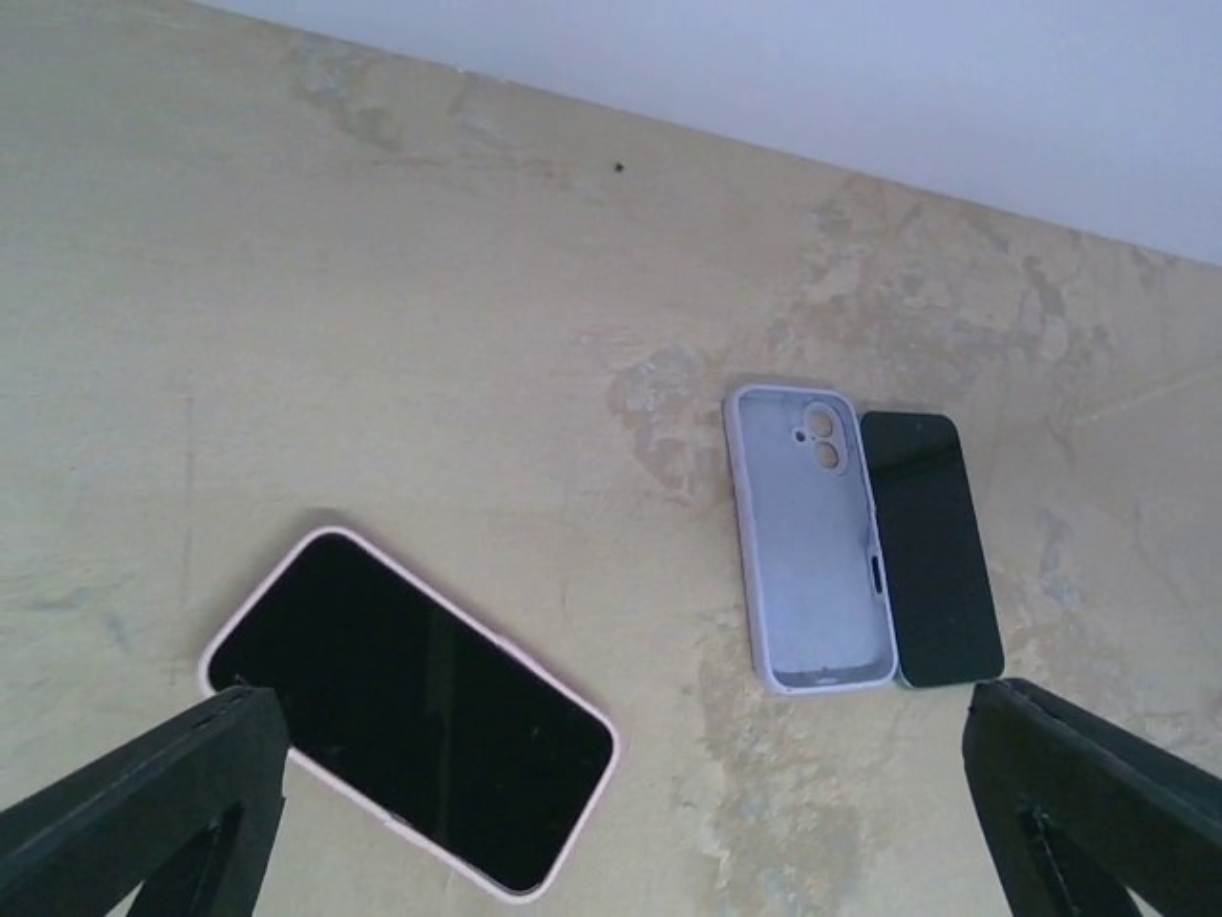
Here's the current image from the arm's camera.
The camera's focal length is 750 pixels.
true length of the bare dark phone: 5.7 inches
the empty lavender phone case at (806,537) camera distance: 14.7 inches
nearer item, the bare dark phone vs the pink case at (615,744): the pink case
